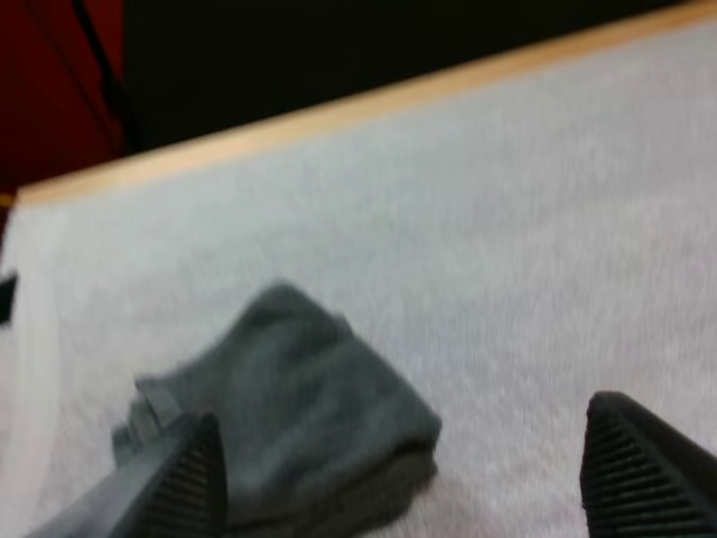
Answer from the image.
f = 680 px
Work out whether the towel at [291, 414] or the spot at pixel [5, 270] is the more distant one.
the spot at pixel [5, 270]
